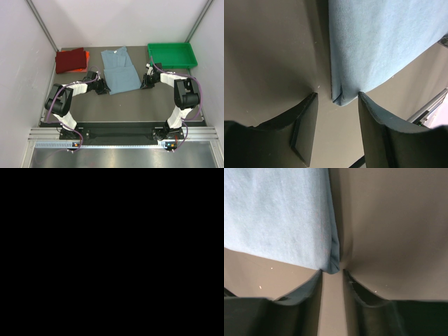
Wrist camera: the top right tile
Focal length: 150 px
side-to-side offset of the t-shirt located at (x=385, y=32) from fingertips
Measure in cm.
Right 4.4 cm
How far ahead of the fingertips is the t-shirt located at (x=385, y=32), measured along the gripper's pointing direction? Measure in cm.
~4.1 cm
